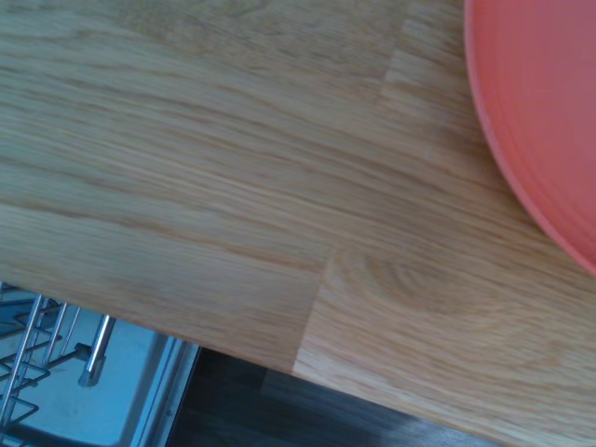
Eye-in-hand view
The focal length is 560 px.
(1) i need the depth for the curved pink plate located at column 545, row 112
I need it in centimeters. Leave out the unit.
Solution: 20.2
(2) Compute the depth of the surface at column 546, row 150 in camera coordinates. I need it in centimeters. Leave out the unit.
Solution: 20.2
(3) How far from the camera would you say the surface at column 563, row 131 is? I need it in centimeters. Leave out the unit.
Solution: 20.3
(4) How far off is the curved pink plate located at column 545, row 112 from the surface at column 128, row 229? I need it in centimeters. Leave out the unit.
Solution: 15.8
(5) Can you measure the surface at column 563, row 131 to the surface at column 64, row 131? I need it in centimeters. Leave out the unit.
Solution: 18.2
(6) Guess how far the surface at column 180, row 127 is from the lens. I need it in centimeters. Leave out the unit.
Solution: 20.9
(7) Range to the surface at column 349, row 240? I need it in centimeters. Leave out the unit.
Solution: 20.8
